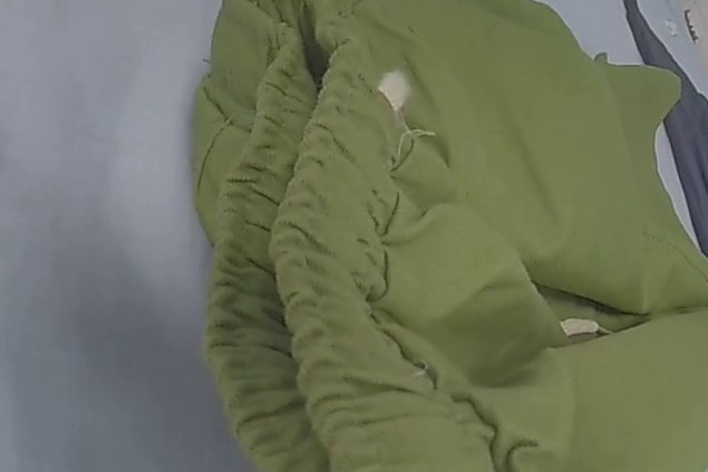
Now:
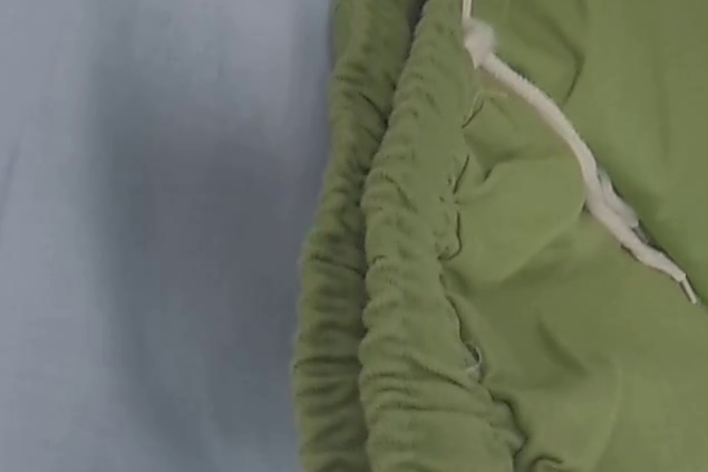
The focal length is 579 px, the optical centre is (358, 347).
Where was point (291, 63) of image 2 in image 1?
[21, 441]
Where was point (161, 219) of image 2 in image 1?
out of view
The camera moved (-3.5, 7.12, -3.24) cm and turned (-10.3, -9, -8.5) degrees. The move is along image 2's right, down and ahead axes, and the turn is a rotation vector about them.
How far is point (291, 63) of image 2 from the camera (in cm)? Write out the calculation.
Same point in image 1: (21, 441)
Lens distortion: too large to triangulate
Depth ≈ 15.6 cm
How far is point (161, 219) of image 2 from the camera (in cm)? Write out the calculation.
Same point in image 1: out of view, so can't triangulate
Depth ≈ 13.7 cm
